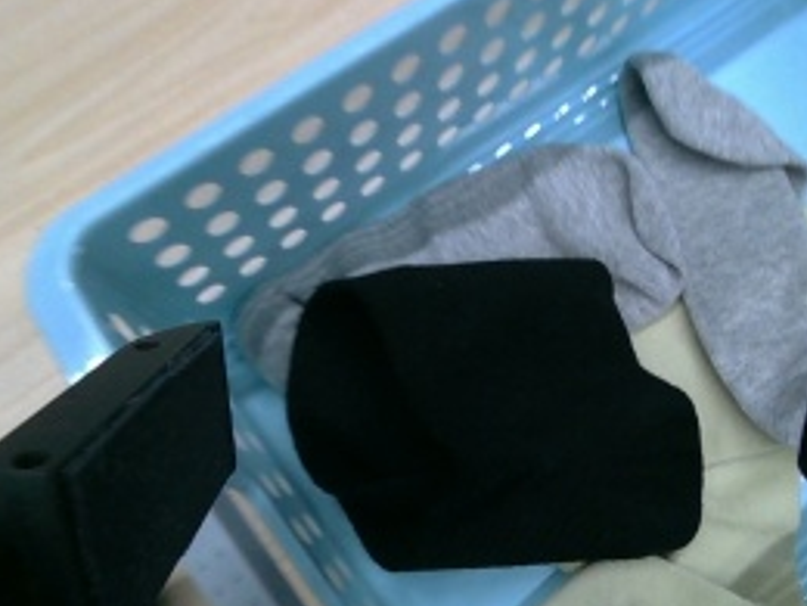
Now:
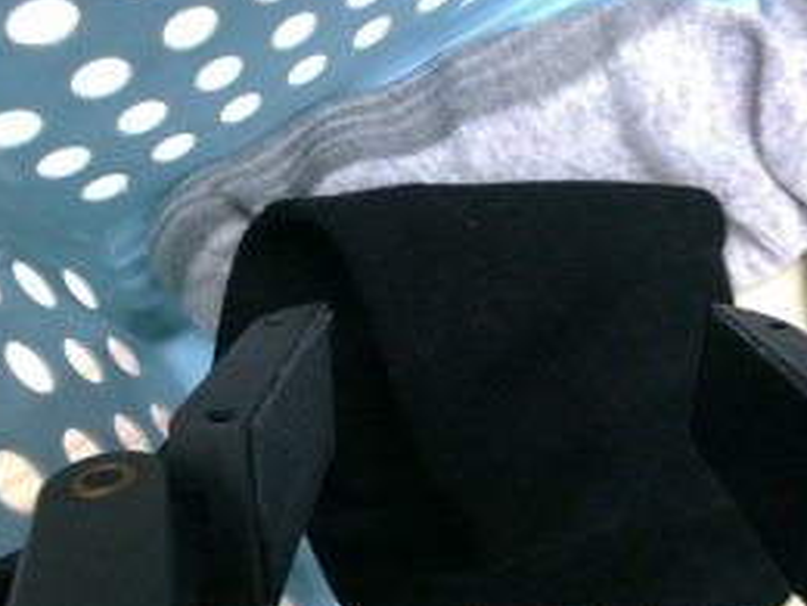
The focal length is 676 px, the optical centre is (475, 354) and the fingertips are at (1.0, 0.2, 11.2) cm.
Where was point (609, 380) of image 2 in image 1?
[540, 379]
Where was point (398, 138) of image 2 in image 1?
[394, 249]
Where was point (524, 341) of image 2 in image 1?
[479, 353]
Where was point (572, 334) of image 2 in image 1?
[510, 349]
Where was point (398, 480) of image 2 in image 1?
[407, 455]
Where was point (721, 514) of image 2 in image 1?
[632, 467]
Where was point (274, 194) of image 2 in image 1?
[318, 284]
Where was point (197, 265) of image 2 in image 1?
[269, 338]
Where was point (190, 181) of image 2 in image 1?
[261, 289]
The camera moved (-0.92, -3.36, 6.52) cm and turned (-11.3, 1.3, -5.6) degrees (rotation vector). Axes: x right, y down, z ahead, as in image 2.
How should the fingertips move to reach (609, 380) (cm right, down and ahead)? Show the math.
Same point in image 1: (540, 379)
Lens distortion: small
Without the rotation = (540, 379) rotated by (11.3, -1.3, 5.6) degrees = (529, 251)
Shift in y = 251 − 380 = -129 px
Pixels from centre = 251 − 354 = -103 px
Depth = (focal length × move down − pixels from centre × move ahead) ÷ shift = (676 × (-3.36) − (-103) × 6.52) ÷ (-129) = (-2271.36 − (-671.56)) ÷ (-129) = -1599.8 ÷ (-129) = 12.4 cm
Right of the camera = (x − centre x) × depth ÷ focal length = (609 − 475) × 12.4 ÷ 676 = 2.5 cm
Down from the camera = (y − centre y) × depth ÷ focal length = (380 − 354) × 12.4 ÷ 676 = 0.5 cm
Offset = (right, down, depth) − fingertips = (2.5, 0.5, 12.4) − (1.0, 0.2, 11.2) = (1.5, 0.3, 1.2) cm
Between the fingers? maybe
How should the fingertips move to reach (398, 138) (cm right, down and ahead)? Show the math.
Same point in image 1: (394, 249)
Lens distortion: small
Without the rotation = (394, 249) rotated by (11.3, -1.3, 5.6) degrees = (392, 97)
Shift in y = 97 − 138 = -41 px
Pixels from centre = 97 − 354 = -257 px
Depth = (focal length × move down − pixels from centre × move ahead) ÷ shift = (676 × (-3.36) − (-257) × 6.52) ÷ (-41) = (-2271.36 − (-1675.64)) ÷ (-41) = -595.72 ÷ (-41) = 14.5 cm
Right of the camera = (x − centre x) × depth ÷ focal length = (398 − 475) × 14.5 ÷ 676 = -1.7 cm
Down from the camera = (y − centre y) × depth ÷ focal length = (138 − 354) × 14.5 ÷ 676 = -4.6 cm
Offset = (right, down, depth) − fingertips = (-1.7, -4.6, 14.5) − (1.0, 0.2, 11.2) = (-2.7, -4.8, 3.3) cm
Between the fingers? no
